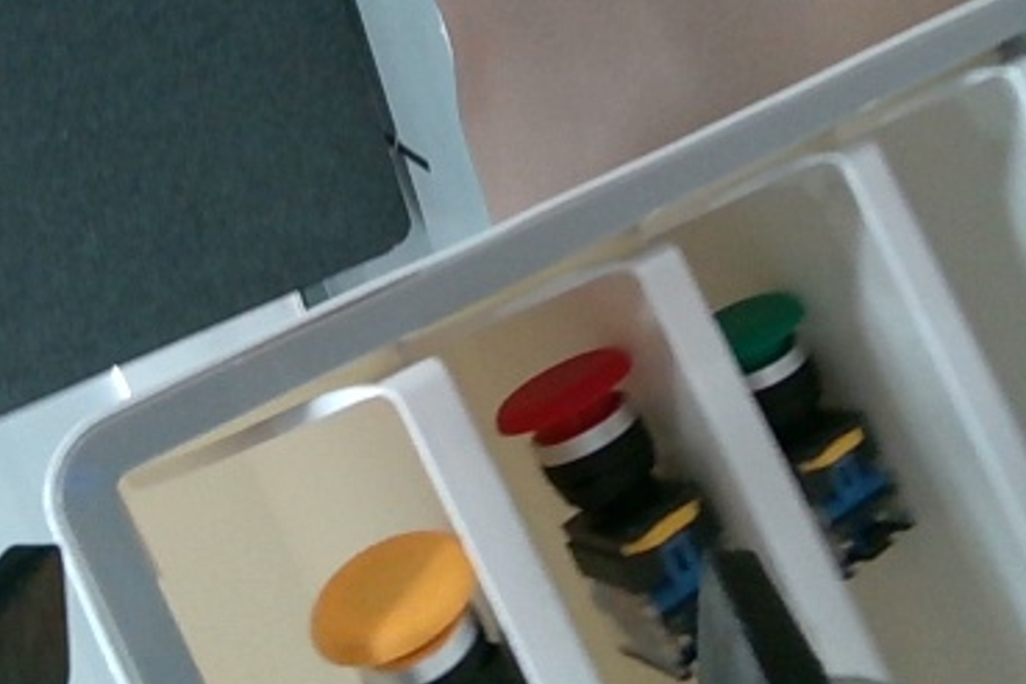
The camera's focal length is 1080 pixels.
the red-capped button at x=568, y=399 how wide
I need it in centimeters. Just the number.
1.8

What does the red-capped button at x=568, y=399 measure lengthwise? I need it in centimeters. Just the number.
3.7

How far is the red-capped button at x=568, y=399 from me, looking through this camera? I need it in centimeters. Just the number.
27.0

